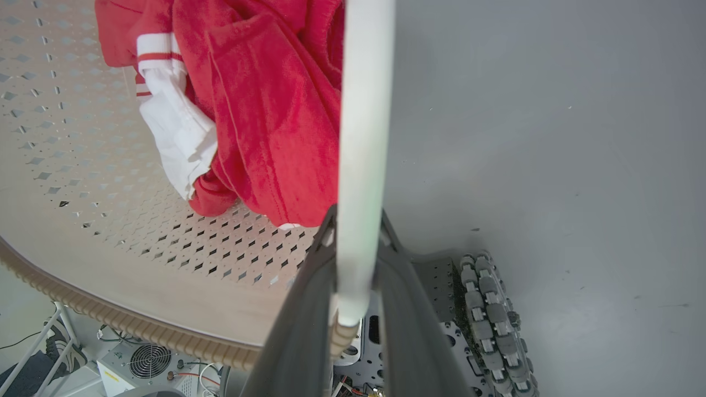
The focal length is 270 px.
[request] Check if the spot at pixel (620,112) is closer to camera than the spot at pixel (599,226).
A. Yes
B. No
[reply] A
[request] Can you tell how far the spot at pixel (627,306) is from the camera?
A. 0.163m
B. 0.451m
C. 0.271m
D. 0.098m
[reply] B
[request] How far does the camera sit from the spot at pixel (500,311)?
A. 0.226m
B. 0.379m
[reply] B
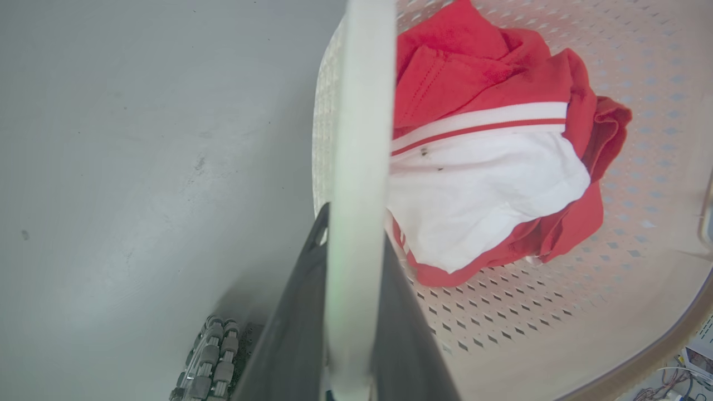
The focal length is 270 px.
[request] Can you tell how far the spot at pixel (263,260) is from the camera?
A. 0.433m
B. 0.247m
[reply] A
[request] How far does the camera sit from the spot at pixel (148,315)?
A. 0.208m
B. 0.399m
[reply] B
